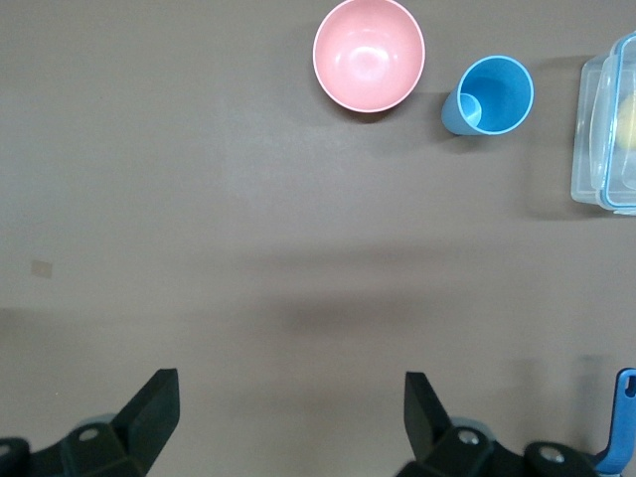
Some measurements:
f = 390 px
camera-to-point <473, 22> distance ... 508 mm
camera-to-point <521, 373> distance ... 567 mm
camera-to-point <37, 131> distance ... 532 mm
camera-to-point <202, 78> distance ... 521 mm
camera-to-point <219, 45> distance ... 516 mm
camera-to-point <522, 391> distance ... 571 mm
